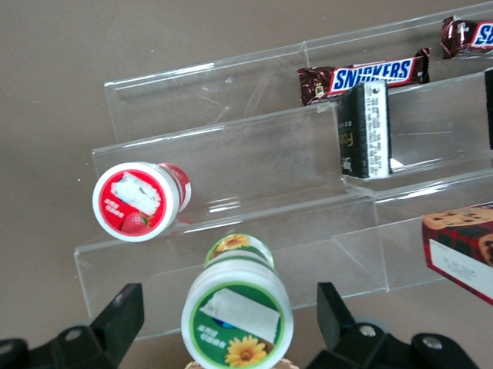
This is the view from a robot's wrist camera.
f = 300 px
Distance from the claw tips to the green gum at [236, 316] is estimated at 1.8 cm.
